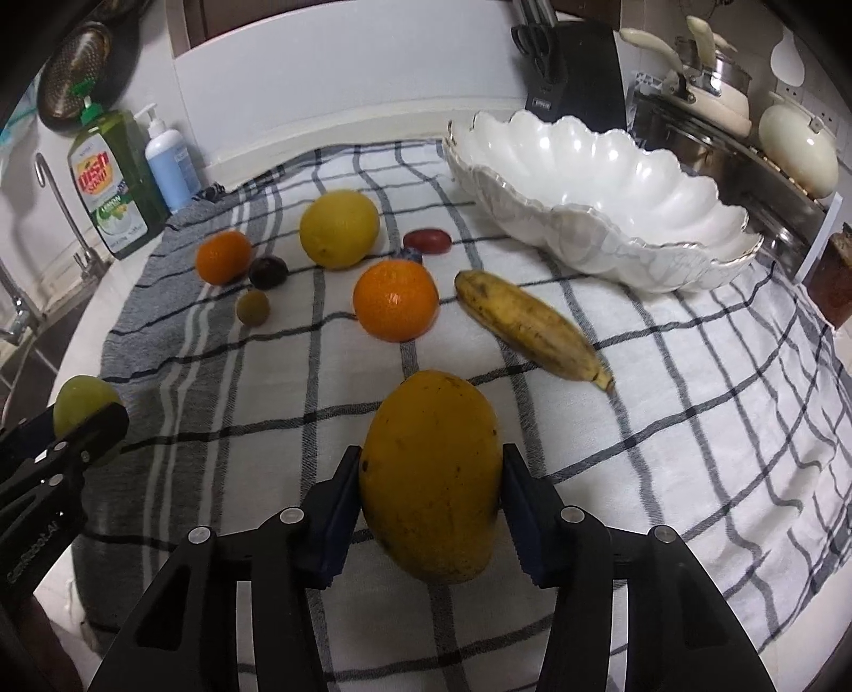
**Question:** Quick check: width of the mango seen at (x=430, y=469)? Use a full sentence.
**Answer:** For the mango seen at (x=430, y=469), the width is 0.045 m.

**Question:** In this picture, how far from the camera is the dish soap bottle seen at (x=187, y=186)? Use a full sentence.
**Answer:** From where the picture was taken, the dish soap bottle seen at (x=187, y=186) is about 0.313 m away.

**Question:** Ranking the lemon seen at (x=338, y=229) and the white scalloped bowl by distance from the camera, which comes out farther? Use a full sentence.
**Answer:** Between the lemon seen at (x=338, y=229) and the white scalloped bowl, the object deeper in the scene is the white scalloped bowl.

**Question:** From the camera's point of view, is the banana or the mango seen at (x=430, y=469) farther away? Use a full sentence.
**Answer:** In this photo, of the mango seen at (x=430, y=469) and the banana, the more distant one is the banana.

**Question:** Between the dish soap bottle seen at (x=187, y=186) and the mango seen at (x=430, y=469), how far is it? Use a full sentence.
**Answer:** The distance of the mango seen at (x=430, y=469) from the dish soap bottle seen at (x=187, y=186) is about 0.494 m.

